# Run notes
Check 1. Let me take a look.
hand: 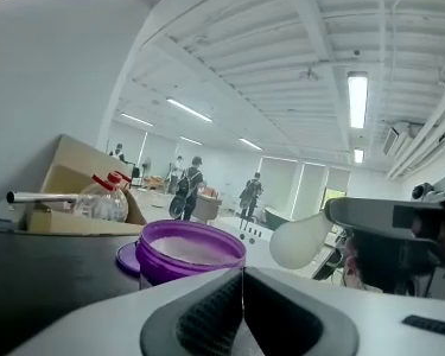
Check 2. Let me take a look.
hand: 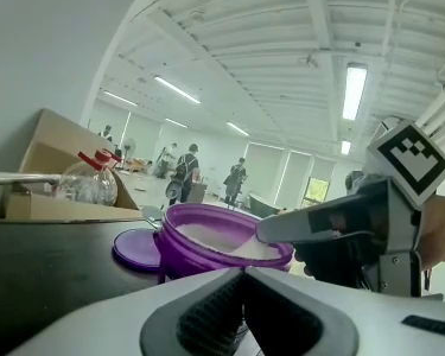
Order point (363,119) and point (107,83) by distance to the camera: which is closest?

Point (363,119), by the look of it.

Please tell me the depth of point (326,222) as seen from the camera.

I'd say 13.3 cm.

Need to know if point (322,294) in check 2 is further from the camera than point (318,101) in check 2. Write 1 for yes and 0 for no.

0

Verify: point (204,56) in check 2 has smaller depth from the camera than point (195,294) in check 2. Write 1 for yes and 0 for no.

0

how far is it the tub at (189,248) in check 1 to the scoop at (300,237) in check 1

They're about 22.8 cm apart.

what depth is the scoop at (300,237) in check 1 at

I'd estimate 15.9 cm.

